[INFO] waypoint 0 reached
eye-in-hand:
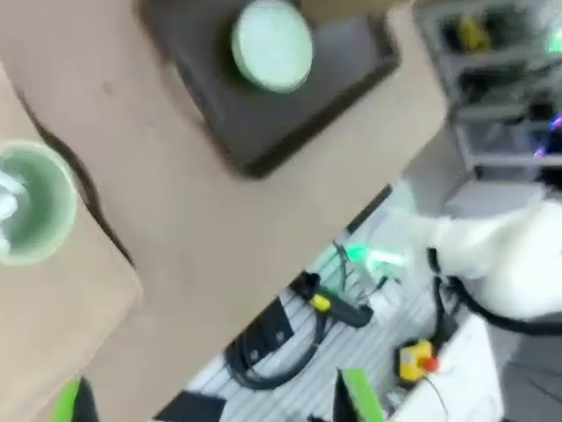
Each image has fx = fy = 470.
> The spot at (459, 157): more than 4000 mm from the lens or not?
No.
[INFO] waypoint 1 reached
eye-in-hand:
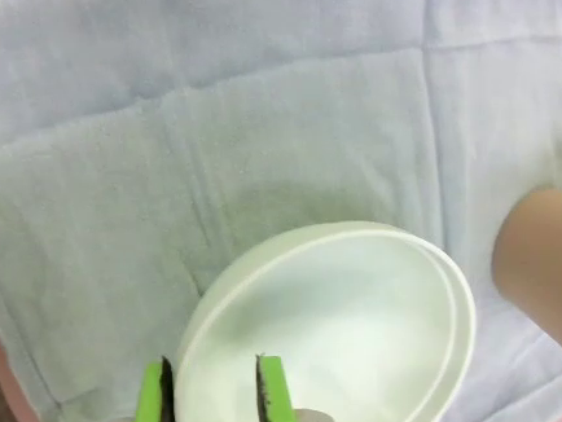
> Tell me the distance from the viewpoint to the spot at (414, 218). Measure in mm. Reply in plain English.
Estimated at 203 mm.
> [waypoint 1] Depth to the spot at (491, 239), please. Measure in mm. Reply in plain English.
Close to 221 mm.
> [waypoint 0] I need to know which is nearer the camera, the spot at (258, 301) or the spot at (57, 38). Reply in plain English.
It looks like the spot at (57, 38) is nearer.
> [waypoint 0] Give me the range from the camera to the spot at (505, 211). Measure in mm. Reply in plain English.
Somewhere near 2201 mm.
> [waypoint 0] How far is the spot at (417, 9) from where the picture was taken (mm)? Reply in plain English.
Around 2290 mm.
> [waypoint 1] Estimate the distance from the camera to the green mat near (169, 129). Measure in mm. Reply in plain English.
164 mm, roughly.
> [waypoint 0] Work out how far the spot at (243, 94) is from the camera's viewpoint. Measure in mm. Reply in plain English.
I'd say 610 mm.
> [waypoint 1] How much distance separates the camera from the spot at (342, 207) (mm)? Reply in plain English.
The spot at (342, 207) sits about 192 mm away.
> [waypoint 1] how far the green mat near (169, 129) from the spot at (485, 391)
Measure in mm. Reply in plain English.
~236 mm
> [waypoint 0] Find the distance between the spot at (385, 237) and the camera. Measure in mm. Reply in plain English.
Roughly 945 mm from the viewpoint.
